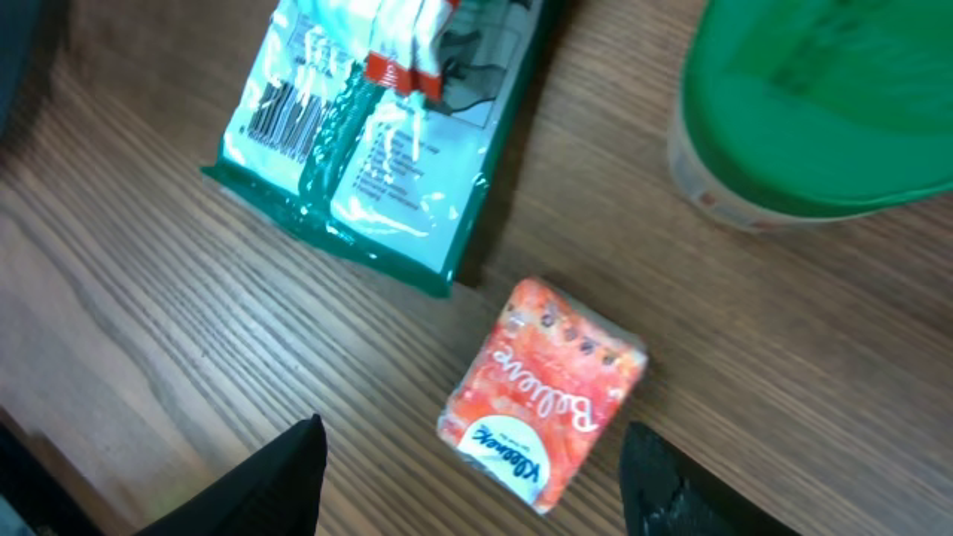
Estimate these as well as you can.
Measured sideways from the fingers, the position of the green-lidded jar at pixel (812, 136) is 70 millimeters right.
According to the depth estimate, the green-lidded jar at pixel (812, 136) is 98 millimeters from the camera.
